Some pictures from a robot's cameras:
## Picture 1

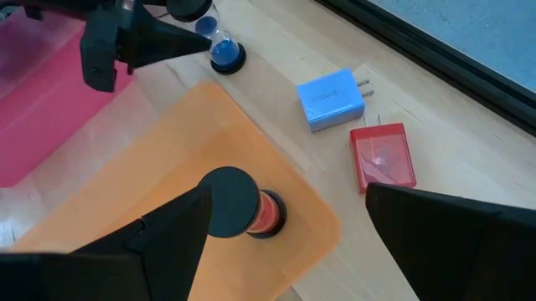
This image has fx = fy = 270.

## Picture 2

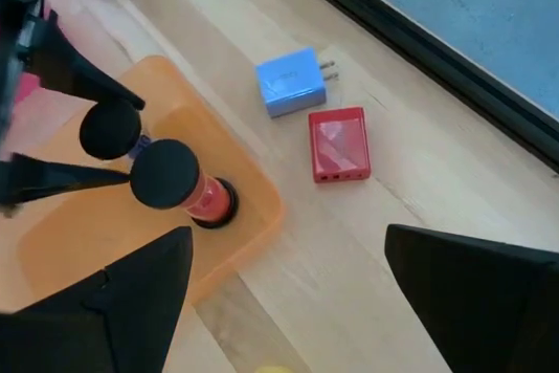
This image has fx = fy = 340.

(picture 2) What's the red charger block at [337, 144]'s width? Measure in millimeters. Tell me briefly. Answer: About 45mm.
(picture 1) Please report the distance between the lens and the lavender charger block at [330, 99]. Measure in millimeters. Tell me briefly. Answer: Close to 262mm.
